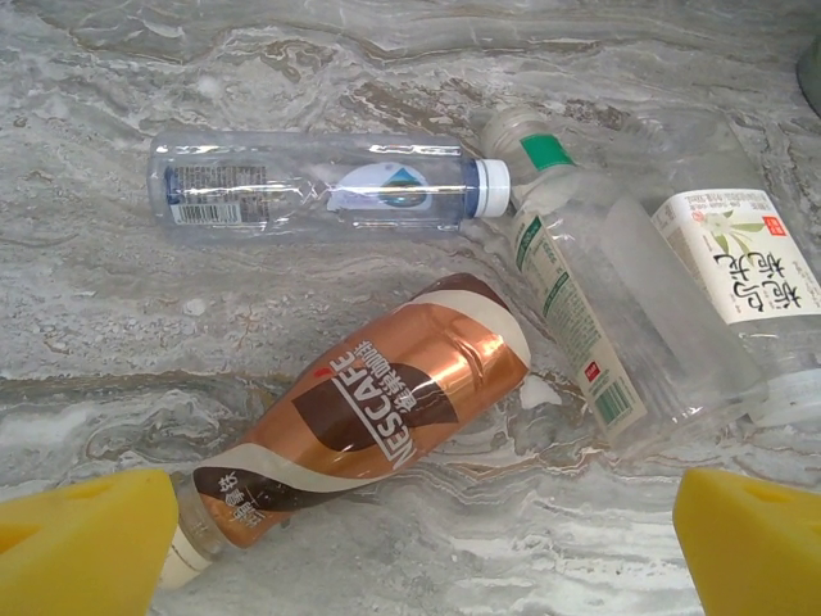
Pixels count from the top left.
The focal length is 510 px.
Operator: Were the photo reflected across its vertical midline, where would the white-labelled bottle at (x=738, y=257) end up, right or left?
Robot: left
Operator: If a crop box centered on the white-labelled bottle at (x=738, y=257) were slid until it was centered on the copper-labelled plastic bottle at (x=385, y=411), would it slide right or left?
Robot: left
Operator: Swiping the green-capped bottle at (x=571, y=308) away from the gripper: left or right, from the camera's view?
Robot: right
Operator: Suppose the photo fades out column by column, beginning on the right. Is the green-capped bottle at (x=571, y=308) gone before the middle of the picture?
Robot: yes
Operator: In a NumPy image array indexed as img[row, col] with row 0 at the top, is the row index of the copper-labelled plastic bottle at (x=385, y=411) larger than that of the green-capped bottle at (x=571, y=308)?
Robot: yes
Operator: Rotating the picture 90 degrees counterclockwise, which would sit farther right, the green-capped bottle at (x=571, y=308) or the copper-labelled plastic bottle at (x=385, y=411)?
Robot: the copper-labelled plastic bottle
